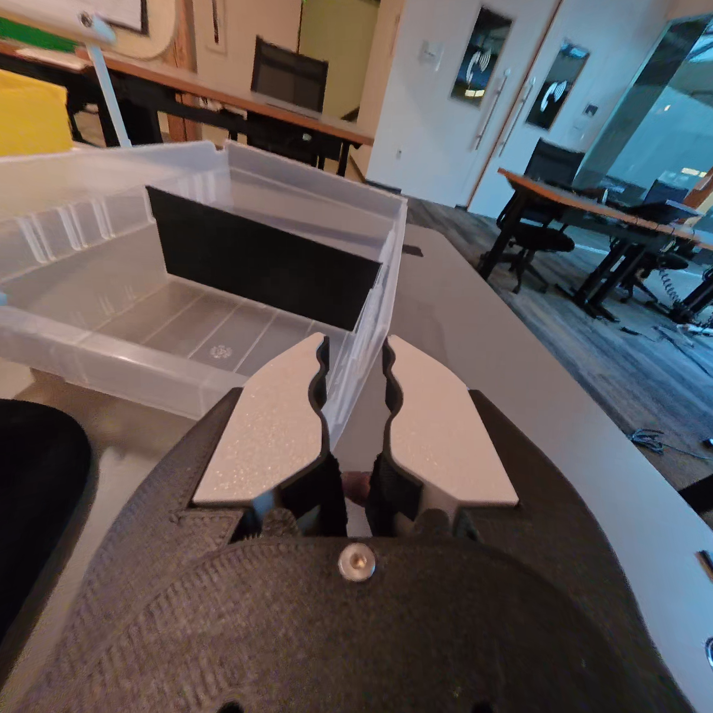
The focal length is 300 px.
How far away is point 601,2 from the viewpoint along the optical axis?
3.337m

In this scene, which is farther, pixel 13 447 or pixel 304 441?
pixel 13 447

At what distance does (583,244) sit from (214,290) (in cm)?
583.6

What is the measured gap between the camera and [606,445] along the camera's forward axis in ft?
0.861

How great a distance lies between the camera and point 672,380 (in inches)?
79.39

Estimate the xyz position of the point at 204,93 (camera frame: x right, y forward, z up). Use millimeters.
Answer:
(-640, 1255, 1104)

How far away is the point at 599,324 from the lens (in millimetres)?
2432

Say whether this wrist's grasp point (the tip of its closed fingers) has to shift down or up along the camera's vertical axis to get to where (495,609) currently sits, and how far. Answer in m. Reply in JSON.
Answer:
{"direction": "down", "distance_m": 0.046}

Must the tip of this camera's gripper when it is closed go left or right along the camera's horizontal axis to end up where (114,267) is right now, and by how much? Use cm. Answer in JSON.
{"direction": "left", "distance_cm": 17.9}

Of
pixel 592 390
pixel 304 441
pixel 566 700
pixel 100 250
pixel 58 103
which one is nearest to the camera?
pixel 566 700

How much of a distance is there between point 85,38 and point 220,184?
0.205 metres

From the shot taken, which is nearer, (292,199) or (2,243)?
(2,243)

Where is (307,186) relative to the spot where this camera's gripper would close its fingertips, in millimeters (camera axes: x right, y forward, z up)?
(-54, 185, 179)

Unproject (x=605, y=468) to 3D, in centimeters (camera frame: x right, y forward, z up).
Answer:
(20.1, 24.2, -9.0)

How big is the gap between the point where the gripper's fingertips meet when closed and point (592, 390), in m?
2.018

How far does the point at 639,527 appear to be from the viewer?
0.677ft

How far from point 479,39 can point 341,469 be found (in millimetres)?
5157

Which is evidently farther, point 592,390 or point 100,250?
point 592,390

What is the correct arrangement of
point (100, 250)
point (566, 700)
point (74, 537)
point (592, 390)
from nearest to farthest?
point (566, 700), point (74, 537), point (100, 250), point (592, 390)

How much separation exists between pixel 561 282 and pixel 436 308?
3412mm

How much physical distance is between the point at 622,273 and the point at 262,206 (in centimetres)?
325.9

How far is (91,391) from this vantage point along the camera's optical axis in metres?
0.181

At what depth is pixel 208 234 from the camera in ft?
0.798

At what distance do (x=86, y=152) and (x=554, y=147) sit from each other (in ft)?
10.177

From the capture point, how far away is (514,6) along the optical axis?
3300mm

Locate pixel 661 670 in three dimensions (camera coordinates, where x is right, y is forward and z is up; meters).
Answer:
(0.043, 0.043, -0.045)

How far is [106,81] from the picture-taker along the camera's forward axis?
0.374 m
